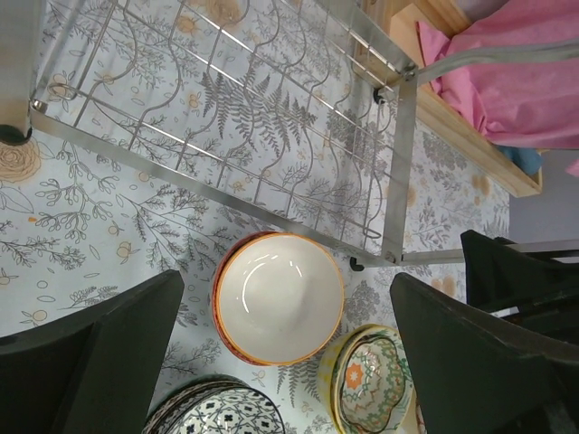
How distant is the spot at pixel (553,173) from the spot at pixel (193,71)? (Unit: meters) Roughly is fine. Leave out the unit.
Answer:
0.81
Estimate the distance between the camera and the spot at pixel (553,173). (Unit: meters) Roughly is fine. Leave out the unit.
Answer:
0.78
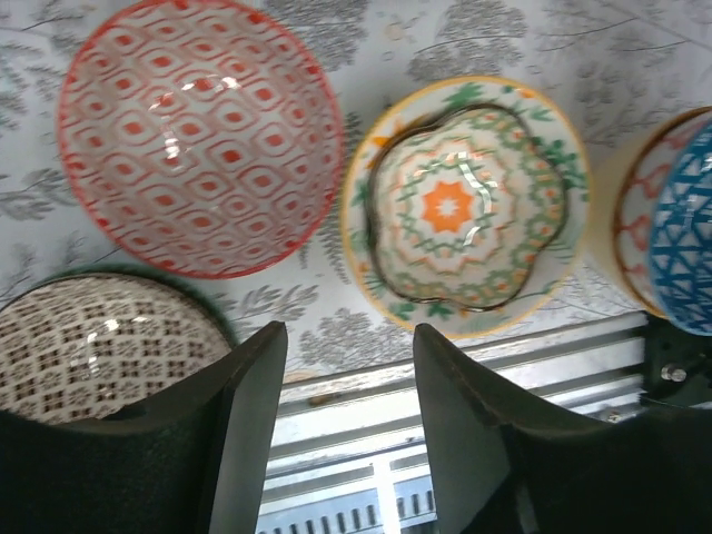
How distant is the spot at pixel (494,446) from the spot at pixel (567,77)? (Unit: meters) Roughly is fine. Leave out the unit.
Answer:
0.27
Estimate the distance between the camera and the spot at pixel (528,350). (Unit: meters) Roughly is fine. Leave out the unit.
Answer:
0.30
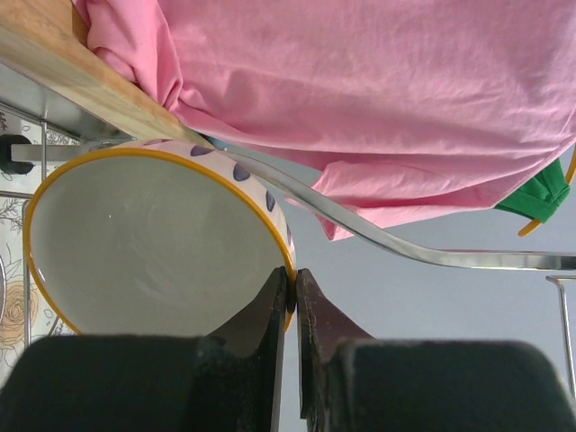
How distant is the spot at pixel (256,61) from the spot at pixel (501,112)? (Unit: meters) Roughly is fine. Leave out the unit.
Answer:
0.25
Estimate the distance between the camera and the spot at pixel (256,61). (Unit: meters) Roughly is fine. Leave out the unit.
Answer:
0.33
